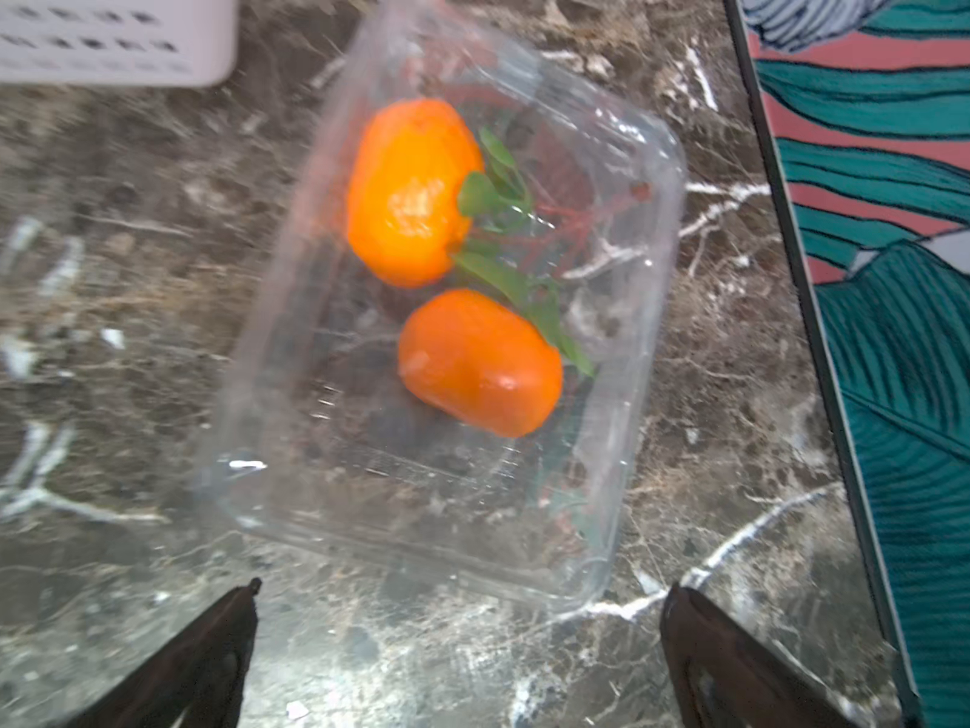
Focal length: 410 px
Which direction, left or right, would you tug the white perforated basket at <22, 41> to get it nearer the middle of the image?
Right
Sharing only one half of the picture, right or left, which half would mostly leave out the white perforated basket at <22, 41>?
Right
